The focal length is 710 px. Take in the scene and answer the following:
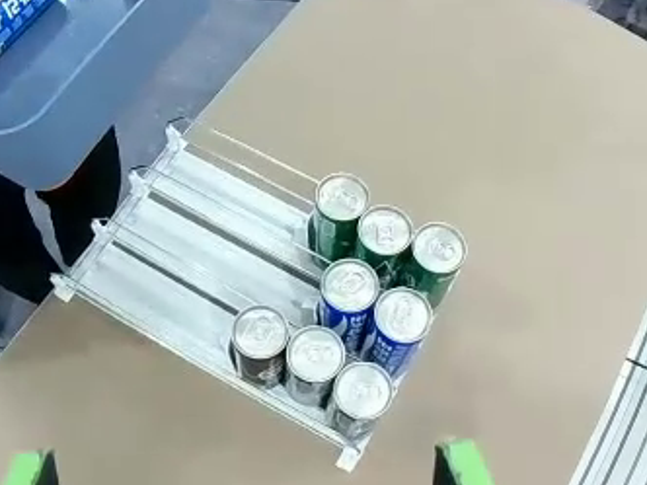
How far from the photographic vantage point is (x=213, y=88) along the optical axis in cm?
203.4

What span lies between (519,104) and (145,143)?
1.303 m

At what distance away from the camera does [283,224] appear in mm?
796

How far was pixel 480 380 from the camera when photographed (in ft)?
2.416

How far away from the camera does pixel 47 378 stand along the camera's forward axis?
0.706 meters

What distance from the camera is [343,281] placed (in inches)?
24.52

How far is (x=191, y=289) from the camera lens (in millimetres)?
758

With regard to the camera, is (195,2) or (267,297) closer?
(195,2)

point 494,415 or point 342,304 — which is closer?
point 342,304

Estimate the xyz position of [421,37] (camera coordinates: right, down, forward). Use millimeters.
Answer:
(140, -282, 938)

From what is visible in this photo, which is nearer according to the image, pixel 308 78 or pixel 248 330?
pixel 248 330

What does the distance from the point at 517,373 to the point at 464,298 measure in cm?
10.2

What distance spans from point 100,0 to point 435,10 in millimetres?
513

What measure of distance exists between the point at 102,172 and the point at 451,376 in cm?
71.6

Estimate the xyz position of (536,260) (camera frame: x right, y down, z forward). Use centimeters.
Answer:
(25.2, 2.1, 80.3)

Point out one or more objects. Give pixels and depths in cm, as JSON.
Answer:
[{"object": "blue can", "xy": [16, 4], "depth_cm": 56.5}]

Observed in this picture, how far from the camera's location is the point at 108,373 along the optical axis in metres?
0.714

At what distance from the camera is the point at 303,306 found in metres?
0.755
